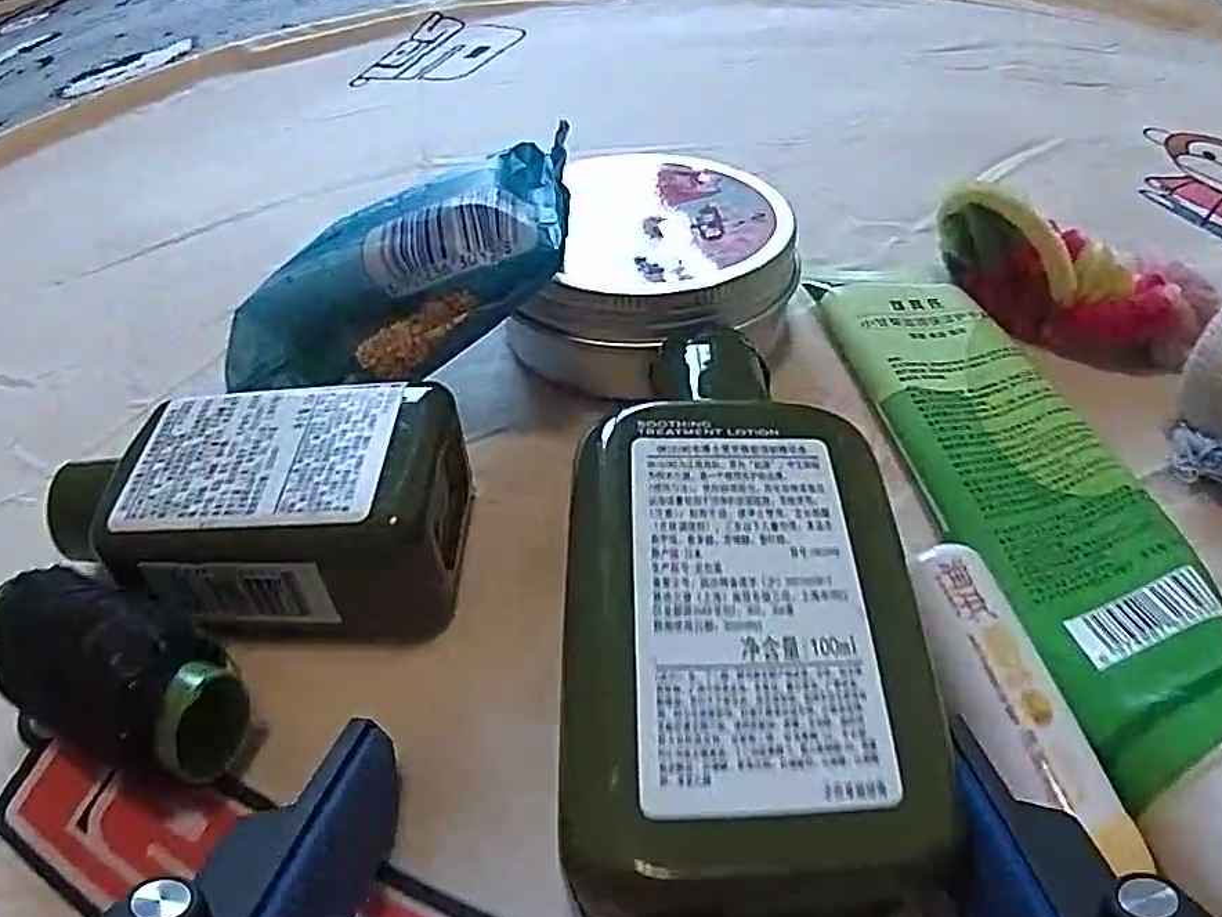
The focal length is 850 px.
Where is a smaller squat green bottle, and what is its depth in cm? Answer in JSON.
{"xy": [752, 739], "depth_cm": 9.5}
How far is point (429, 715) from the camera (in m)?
0.128
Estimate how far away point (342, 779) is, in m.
0.101
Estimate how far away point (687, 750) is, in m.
0.094
